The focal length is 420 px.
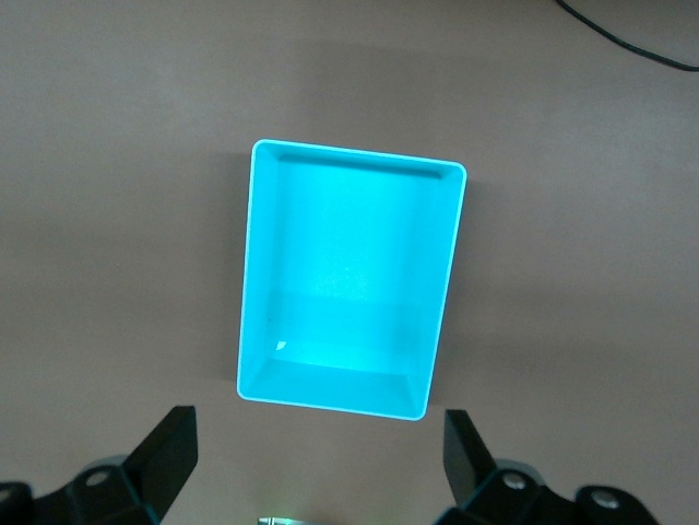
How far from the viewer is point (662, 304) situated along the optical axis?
0.590m

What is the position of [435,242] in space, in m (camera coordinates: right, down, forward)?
(0.112, -0.030, 0.570)

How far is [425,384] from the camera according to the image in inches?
21.09

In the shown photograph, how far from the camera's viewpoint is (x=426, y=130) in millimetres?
554

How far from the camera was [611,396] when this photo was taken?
2.034 feet

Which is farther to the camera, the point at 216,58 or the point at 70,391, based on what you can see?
the point at 70,391

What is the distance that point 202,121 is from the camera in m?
0.563

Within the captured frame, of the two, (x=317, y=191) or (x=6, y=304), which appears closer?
(x=317, y=191)

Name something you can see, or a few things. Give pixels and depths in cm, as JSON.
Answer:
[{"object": "bin", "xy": [350, 279], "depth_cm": 59.5}]

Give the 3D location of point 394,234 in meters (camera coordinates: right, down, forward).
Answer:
(0.058, -0.040, 0.580)

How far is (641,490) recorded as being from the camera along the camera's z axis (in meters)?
0.649

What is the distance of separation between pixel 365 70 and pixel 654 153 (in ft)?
1.294

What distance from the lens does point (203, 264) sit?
60.2 cm

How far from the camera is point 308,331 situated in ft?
2.014

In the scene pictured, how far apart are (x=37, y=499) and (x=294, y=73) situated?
53.5cm

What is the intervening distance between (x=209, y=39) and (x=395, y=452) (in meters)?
0.642

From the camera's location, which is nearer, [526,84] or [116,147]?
[526,84]

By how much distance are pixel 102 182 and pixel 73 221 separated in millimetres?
73
